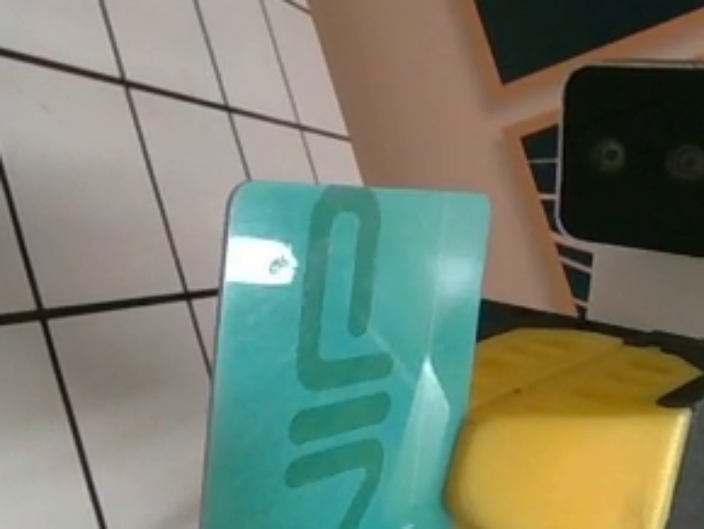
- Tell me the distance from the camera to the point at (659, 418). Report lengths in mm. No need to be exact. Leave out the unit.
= 150
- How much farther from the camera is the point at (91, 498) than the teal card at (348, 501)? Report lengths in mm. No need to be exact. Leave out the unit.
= 201
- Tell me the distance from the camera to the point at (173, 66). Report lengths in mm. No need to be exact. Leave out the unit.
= 477
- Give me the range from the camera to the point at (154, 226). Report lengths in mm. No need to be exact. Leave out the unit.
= 413
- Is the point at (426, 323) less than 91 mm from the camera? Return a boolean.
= False
